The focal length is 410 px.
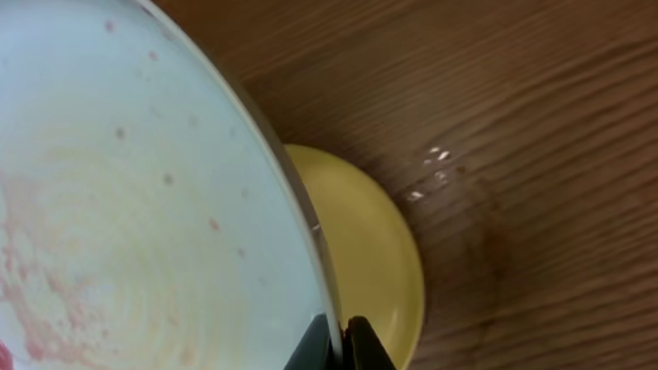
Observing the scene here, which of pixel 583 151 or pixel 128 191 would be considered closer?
pixel 128 191

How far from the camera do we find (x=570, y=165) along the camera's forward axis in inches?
9.69

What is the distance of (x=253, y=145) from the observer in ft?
0.333

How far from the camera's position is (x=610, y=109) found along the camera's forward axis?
24.2cm

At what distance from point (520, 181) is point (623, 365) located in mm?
120

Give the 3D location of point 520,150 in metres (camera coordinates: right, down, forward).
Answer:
(0.120, -0.021, 0.255)

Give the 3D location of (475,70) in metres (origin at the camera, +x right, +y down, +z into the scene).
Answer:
(0.096, -0.074, 0.265)

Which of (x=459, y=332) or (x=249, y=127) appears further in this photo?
(x=459, y=332)

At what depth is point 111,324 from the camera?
133 mm

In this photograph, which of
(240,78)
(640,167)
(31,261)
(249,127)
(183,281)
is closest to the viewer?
(249,127)

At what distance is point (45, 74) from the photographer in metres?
0.124

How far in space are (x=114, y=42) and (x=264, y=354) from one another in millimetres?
93

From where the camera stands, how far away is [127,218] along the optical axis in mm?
122

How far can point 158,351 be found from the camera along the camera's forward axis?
0.128 meters

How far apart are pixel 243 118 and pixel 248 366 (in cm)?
6.9

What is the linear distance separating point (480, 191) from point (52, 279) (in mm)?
226

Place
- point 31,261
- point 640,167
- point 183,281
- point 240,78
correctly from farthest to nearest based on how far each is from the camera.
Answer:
point 240,78 → point 640,167 → point 31,261 → point 183,281

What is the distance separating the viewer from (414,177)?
0.272 metres

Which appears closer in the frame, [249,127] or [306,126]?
[249,127]

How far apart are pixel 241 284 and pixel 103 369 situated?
66mm

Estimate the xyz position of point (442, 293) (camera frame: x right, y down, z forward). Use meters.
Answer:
(0.073, 0.069, 0.262)

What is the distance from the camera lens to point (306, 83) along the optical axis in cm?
29.7

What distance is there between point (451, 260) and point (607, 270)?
0.090m
